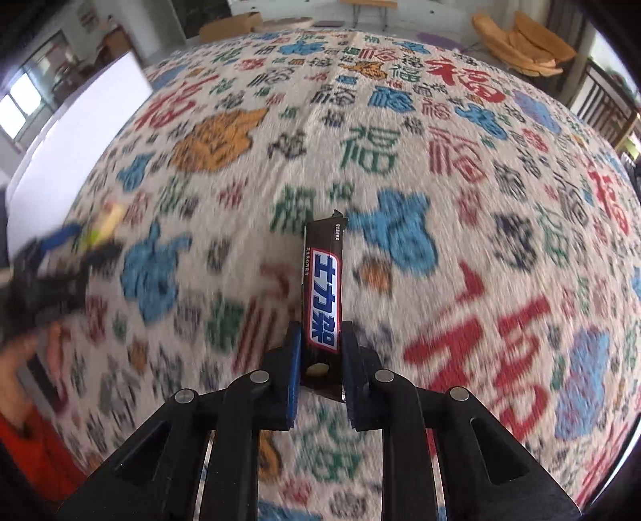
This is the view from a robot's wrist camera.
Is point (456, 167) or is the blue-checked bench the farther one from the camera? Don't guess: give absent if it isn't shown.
absent
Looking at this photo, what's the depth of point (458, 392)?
The depth is 6cm.
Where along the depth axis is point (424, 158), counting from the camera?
Around 16cm.
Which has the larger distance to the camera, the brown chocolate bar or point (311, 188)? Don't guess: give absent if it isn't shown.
Point (311, 188), it's more distant.
